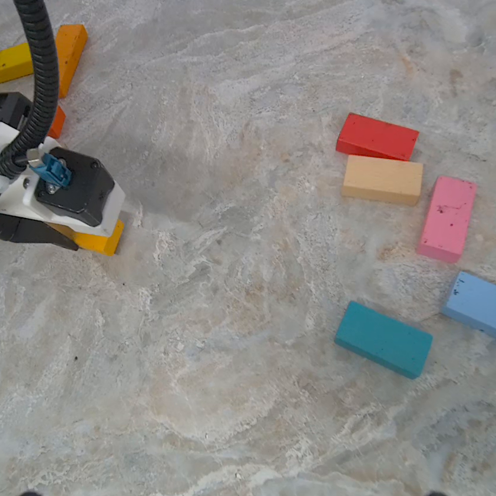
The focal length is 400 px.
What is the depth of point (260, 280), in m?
0.320
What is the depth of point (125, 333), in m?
0.320
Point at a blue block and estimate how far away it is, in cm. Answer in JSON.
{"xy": [373, 334], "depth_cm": 28.0}
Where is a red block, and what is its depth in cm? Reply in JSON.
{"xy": [369, 138], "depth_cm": 33.7}
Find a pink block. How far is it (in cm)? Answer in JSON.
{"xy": [451, 202], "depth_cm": 30.6}
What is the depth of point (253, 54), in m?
0.407
